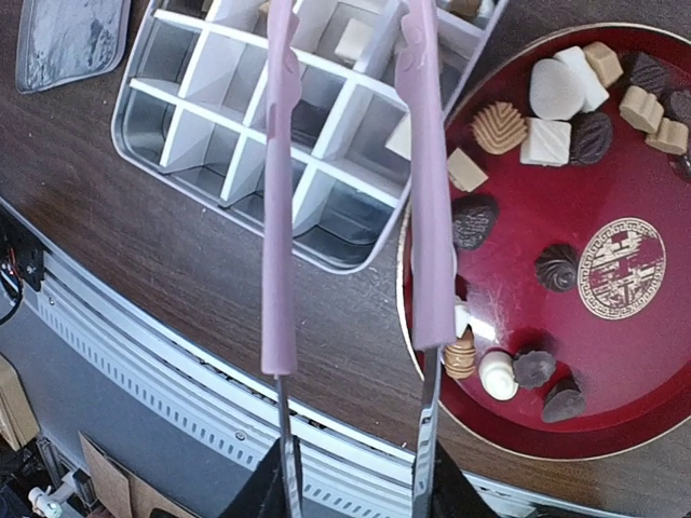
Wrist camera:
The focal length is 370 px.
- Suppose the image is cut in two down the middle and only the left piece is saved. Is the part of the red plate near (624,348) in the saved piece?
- no
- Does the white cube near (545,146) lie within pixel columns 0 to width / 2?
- no
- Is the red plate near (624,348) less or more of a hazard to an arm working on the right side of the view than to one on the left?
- more
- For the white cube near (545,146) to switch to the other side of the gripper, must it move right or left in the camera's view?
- left
